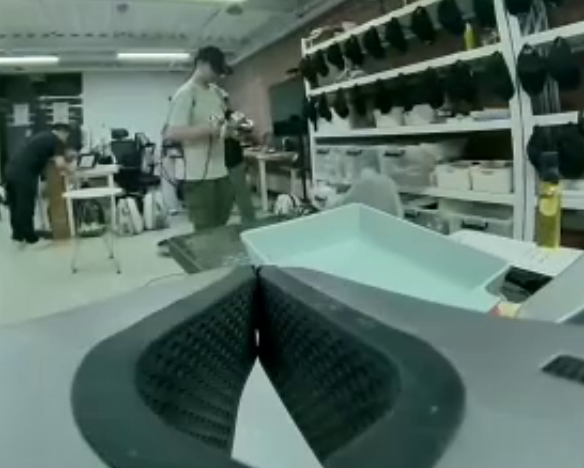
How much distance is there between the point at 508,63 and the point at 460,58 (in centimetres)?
33.6

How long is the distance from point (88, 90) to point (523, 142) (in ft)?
17.469

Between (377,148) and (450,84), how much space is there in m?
0.782

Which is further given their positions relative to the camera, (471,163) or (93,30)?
(93,30)

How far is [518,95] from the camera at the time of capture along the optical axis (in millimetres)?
1575

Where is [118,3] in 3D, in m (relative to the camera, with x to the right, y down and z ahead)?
(-2.234, -2.802, 3.020)

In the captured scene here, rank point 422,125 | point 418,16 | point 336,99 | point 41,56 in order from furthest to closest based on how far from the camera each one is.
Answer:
point 41,56 → point 336,99 → point 422,125 → point 418,16

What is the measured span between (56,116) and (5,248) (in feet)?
7.928

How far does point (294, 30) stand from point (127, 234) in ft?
11.780

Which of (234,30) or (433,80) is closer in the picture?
(433,80)

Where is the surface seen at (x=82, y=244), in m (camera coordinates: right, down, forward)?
(-2.293, 0.253, 3.308)

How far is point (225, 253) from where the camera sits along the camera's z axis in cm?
126.9

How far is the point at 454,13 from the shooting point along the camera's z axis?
5.430 feet

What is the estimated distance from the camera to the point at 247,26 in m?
4.243

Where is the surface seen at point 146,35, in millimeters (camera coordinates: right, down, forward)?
(-2359, -3068, 4170)

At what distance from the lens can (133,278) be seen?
2.623 metres

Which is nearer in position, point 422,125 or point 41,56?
point 422,125

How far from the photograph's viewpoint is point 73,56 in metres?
3.789

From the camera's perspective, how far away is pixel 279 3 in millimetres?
3692

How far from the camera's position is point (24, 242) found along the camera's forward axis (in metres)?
3.135

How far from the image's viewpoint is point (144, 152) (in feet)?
15.445

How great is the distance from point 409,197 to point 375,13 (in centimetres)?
206.6

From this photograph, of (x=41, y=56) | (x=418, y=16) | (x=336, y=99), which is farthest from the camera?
(x=41, y=56)
